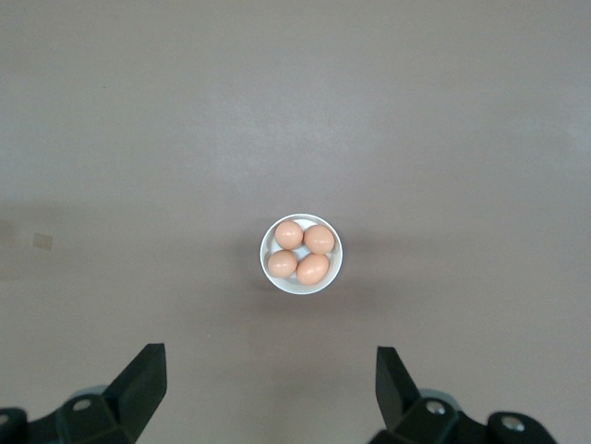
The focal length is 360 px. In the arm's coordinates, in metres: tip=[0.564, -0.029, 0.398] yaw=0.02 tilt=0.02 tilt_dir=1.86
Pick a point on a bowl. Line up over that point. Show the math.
Bowl: at (288, 284)
Going straight down, the gripper lands at: (289, 242)
Error right in the image: about -0.003 m
Error up in the image: about -0.065 m
Image right, in the arm's axes = (cos(yaw), sin(yaw)) = (cos(0.02), sin(0.02)) = (1.000, 0.020)
Image up, in the arm's axes = (-sin(yaw), cos(yaw)) = (-0.020, 1.000)
Move = error right * image right + error up * image up = -0.003 * (1.000, 0.020) + (-0.065) * (-0.020, 1.000) = (-0.002, -0.065) m
Target = tip + move = (0.564, -0.029) + (-0.002, -0.065) = (0.562, -0.094) m
Length of the move = sqrt((-0.002)^2 + (-0.065)^2) = 0.065 m
Lined up already (within 0.02 m)? 0.065 >= 0.02, so no
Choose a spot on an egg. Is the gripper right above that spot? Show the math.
Egg: at (312, 268)
Going straight down, the gripper lands at: (289, 242)
Error right in the image: about 0.032 m
Error up in the image: about -0.040 m
Image right, in the arm's axes = (cos(yaw), sin(yaw)) = (cos(0.02), sin(0.02)) = (1.000, 0.020)
Image up, in the arm's axes = (-sin(yaw), cos(yaw)) = (-0.020, 1.000)
Move = error right * image right + error up * image up = 0.032 * (1.000, 0.020) + (-0.040) * (-0.020, 1.000) = (0.033, -0.039) m
Target = tip + move = (0.564, -0.029) + (0.033, -0.039) = (0.597, -0.068) m
Length of the move = sqrt(0.033^2 + (-0.039)^2) = 0.051 m
Lined up (within 0.02 m)? 0.051 >= 0.02, so no
